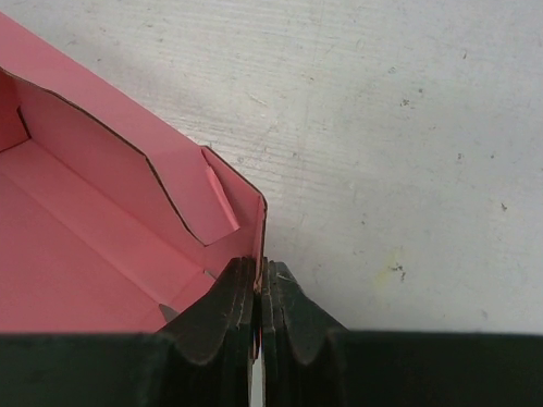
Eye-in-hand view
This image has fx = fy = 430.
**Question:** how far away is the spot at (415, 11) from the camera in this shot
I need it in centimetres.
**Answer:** I'd say 22.3 cm.

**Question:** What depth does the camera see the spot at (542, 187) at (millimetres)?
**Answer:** About 213 mm.

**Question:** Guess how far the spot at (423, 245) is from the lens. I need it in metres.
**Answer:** About 0.212 m.

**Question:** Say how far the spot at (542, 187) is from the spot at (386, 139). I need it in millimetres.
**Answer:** ~79 mm

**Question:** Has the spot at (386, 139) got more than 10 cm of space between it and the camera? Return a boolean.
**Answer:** True

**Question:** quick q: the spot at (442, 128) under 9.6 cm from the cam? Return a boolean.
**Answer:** False

